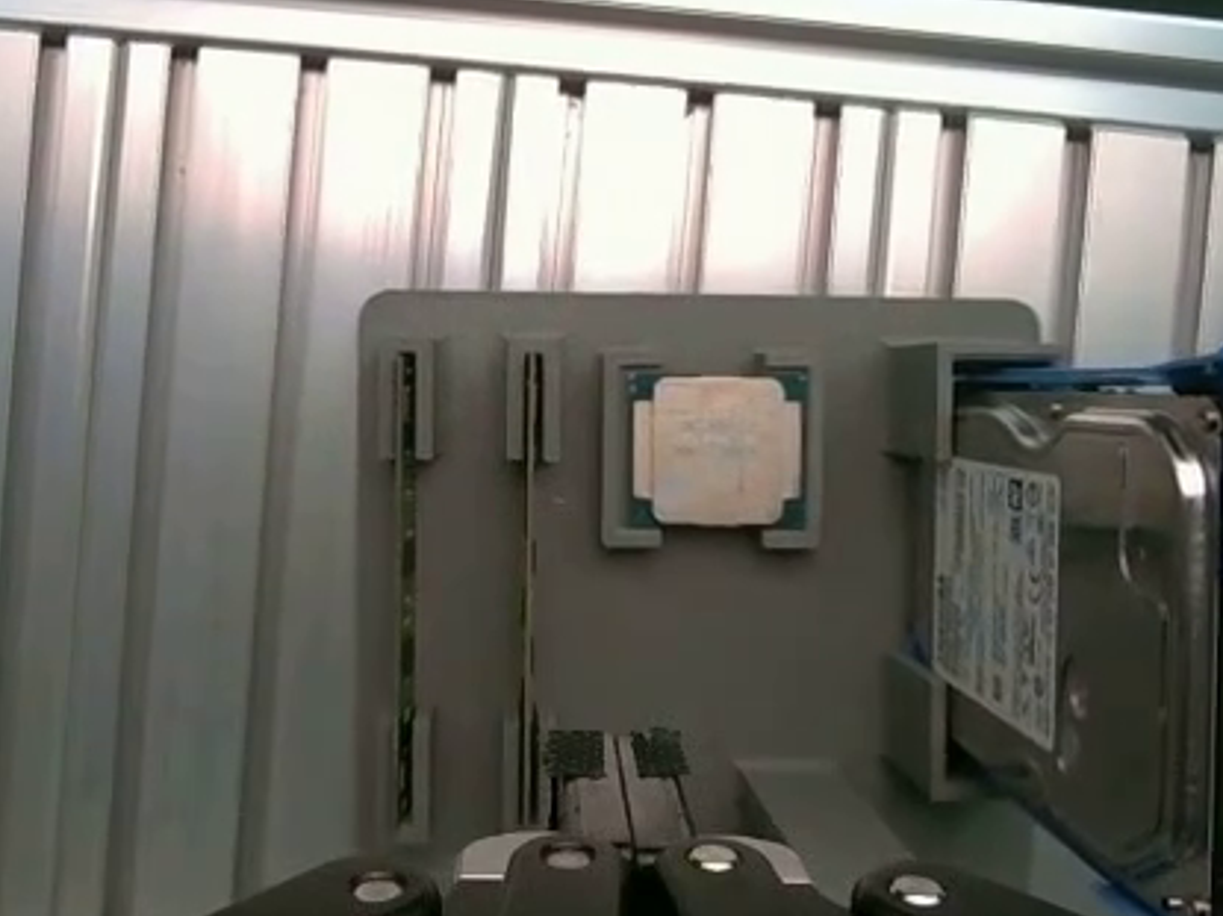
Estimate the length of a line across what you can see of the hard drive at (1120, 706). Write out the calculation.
Real size ≈ 9.8 cm
Opposite edges: (1117, 882), (1128, 396)
Size in pixels = √((1128 - 1117)² + (882 - 396)²) = 486 px
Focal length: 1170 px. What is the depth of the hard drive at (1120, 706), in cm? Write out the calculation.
Depth = focal length × real size / size in pixels = 1170 × 9.8 / 486 = 23.6 cm
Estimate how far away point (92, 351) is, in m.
0.354
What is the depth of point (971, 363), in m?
0.316
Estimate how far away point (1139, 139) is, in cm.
36.1
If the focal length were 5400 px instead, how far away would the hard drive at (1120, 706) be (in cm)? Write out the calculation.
Depth = focal length × real size / size in pixels = 5400 × 9.8 / 486 = 108.9 cm
